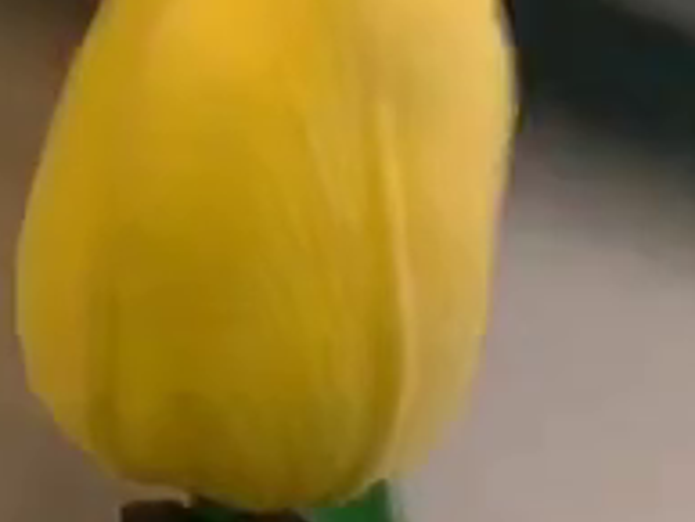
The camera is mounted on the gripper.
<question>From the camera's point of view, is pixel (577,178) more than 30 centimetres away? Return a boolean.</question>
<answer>false</answer>
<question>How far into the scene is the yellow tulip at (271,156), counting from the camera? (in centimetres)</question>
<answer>9.1 centimetres</answer>
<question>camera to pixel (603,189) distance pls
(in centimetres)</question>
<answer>14.1 centimetres</answer>
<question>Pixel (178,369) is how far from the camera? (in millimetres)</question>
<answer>94 millimetres</answer>
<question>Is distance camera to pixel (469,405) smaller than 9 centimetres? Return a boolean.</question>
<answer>false</answer>
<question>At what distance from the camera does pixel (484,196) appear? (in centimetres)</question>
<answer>10.4 centimetres</answer>
